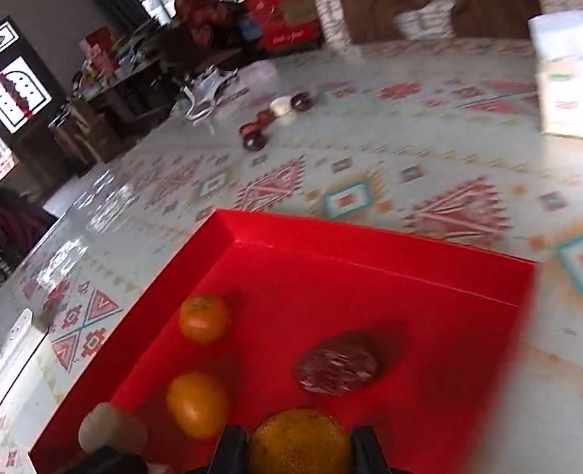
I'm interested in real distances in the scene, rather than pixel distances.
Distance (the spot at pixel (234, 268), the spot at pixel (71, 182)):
468.7 cm
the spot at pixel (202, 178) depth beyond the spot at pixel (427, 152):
14.7 cm
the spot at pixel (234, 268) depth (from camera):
29.9 cm
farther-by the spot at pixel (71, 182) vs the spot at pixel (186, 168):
366.4 cm
